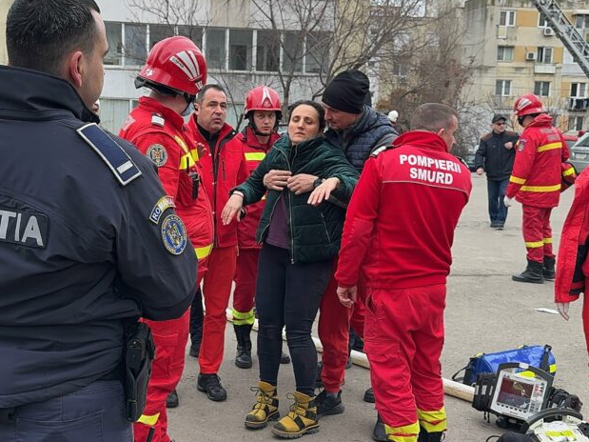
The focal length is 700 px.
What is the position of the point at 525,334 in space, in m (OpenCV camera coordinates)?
(2.05, 1.01, 6.41)

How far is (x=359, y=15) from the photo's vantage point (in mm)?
26771

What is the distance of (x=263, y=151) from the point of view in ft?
18.3

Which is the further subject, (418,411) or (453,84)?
(453,84)

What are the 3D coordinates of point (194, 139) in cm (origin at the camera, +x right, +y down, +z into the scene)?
(-68, -55, 475)

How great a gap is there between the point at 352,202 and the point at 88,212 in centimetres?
219

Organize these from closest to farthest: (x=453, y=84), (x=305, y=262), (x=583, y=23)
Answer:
(x=305, y=262) → (x=453, y=84) → (x=583, y=23)

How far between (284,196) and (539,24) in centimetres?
5456

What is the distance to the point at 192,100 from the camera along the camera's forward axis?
369 centimetres

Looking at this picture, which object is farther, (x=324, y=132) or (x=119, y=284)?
(x=324, y=132)

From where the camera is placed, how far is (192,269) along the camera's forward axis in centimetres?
202

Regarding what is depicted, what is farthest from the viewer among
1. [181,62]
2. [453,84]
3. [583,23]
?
[583,23]

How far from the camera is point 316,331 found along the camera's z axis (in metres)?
6.31

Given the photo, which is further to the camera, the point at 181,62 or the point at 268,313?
the point at 268,313

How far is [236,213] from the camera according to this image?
424 centimetres

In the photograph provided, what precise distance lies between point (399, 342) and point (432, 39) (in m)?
29.4

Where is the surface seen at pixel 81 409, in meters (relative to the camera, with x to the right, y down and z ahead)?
(-0.55, 0.49, 1.79)

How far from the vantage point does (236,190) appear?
441 cm

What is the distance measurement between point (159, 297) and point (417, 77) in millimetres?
30650

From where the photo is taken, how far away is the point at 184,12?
1115 inches

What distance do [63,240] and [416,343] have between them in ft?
7.98

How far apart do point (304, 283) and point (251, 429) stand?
944mm

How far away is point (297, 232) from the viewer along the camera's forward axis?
4077 mm
